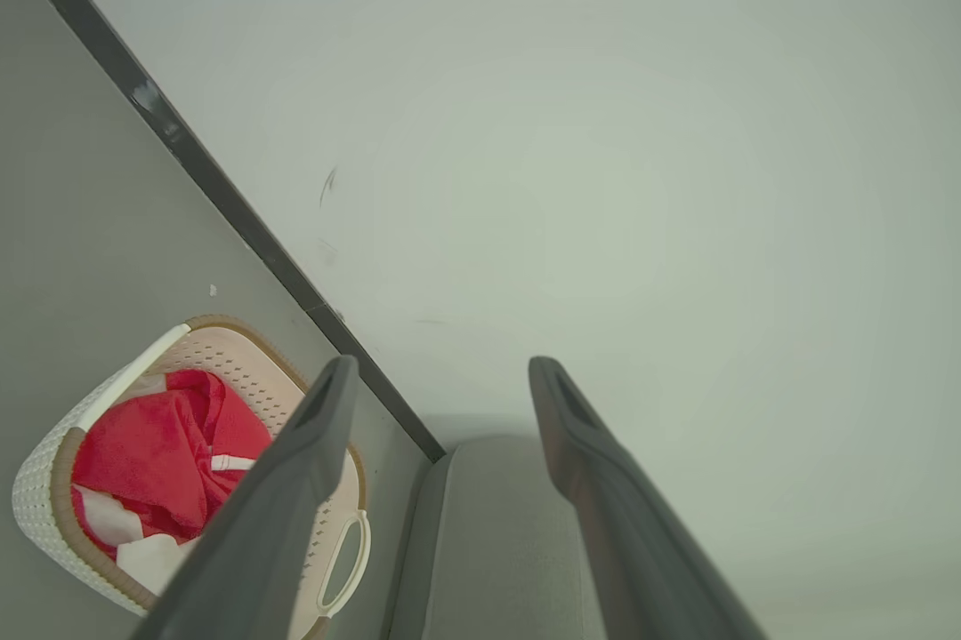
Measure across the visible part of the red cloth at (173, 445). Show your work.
True span ≈ 13.4 cm
Endpoints: (125, 507), (222, 382)
Span in the image = √((222 − 125)² + (507 − 382)²) = 158 px
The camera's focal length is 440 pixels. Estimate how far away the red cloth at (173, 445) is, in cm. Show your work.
Depth = focal length × true span ÷ span in the image = 440 × 13.4 ÷ 158 = 37.3 cm
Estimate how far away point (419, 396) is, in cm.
82.6
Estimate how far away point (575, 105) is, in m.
0.481
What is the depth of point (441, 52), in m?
0.470
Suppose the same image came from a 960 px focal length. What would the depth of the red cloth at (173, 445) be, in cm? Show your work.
Depth = focal length × true span ÷ span in the image = 960 × 13.4 ÷ 158 = 81.4 cm
